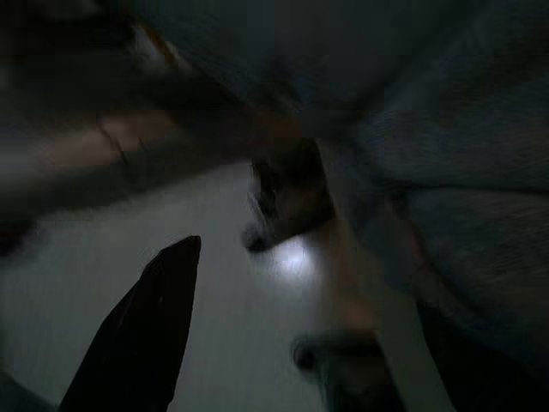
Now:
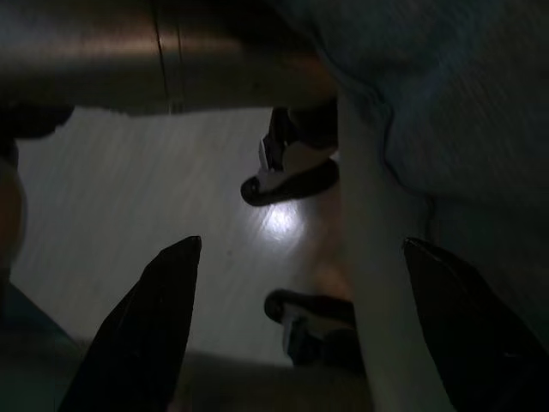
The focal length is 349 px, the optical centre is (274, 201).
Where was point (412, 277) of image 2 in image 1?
on the gripper
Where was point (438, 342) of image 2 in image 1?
on the gripper
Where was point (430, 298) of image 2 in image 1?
on the gripper
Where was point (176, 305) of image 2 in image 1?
on the gripper
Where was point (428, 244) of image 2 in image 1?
on the gripper
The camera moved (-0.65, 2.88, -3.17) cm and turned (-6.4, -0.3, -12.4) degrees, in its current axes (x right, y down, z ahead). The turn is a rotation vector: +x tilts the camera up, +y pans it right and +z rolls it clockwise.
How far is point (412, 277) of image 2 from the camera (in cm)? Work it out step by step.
Same point in image 1: it moves with the camera, so can't triangulate
Estimated depth ~ 10.2 cm
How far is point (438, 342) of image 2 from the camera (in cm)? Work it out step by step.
Same point in image 1: it moves with the camera, so can't triangulate
Estimated depth ~ 8.9 cm
